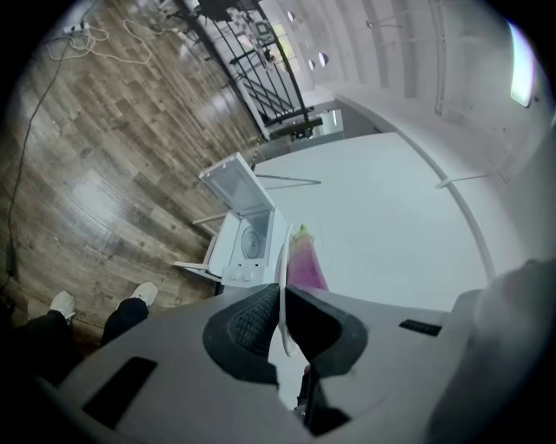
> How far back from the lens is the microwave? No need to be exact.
1.0 m
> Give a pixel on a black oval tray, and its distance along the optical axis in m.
Not in view
